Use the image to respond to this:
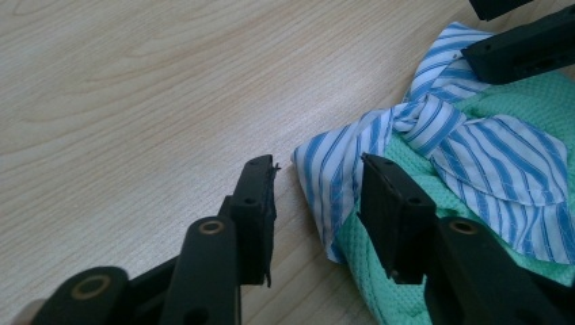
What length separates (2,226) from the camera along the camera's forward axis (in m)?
0.120

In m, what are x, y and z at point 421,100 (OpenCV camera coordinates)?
(0.059, -0.028, 0.131)

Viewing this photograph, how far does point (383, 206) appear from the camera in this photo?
0.080 metres

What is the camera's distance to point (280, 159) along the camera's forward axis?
0.459 ft

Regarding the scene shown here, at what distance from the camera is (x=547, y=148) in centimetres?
13.3

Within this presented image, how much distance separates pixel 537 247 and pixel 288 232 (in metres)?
0.113

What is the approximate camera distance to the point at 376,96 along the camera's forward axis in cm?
15.3

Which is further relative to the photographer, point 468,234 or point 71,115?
point 71,115

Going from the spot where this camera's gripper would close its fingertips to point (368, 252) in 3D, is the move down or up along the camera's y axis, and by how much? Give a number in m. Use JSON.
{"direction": "down", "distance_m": 0.028}

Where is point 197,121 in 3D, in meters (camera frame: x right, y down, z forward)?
(-0.043, -0.020, 0.140)

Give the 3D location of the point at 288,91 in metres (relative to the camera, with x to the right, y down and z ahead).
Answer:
(0.000, -0.036, 0.149)

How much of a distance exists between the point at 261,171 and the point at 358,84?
0.090m

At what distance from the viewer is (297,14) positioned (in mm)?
160

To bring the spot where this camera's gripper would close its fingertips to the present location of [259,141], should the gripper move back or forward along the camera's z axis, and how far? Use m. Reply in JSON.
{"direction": "forward", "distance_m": 0.027}

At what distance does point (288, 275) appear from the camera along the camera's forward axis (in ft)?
0.420

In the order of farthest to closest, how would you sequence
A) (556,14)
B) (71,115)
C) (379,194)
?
(71,115) > (556,14) > (379,194)

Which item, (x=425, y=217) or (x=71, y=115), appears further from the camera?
(x=71, y=115)

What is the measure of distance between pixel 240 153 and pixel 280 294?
2.55 inches

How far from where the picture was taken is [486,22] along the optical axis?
17.3 cm

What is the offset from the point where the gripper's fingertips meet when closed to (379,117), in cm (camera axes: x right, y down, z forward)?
(2.9, -2.7, 1.2)

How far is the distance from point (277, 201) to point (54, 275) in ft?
0.312

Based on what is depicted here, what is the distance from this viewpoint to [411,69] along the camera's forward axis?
0.524 feet

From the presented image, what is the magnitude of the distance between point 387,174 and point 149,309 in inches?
2.63

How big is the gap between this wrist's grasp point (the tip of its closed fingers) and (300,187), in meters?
0.025

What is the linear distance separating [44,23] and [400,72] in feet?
0.596

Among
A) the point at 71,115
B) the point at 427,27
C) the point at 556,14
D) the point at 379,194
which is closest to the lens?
the point at 379,194
